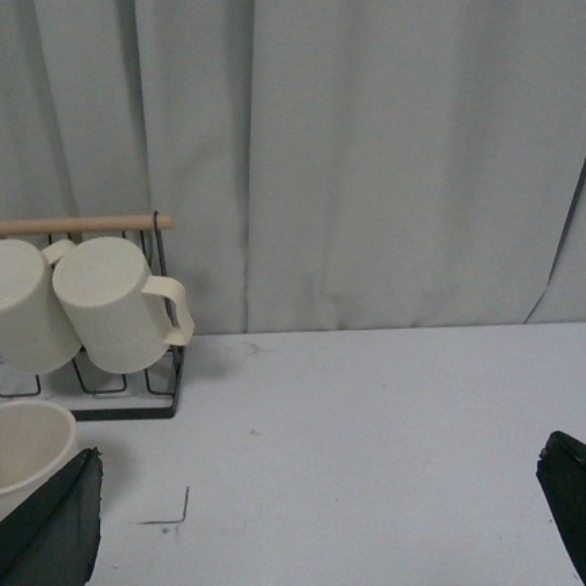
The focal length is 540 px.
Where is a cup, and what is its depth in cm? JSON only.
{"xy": [108, 291], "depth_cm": 41.2}
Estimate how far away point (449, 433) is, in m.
0.488
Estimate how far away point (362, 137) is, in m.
0.499
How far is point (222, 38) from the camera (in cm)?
45.1
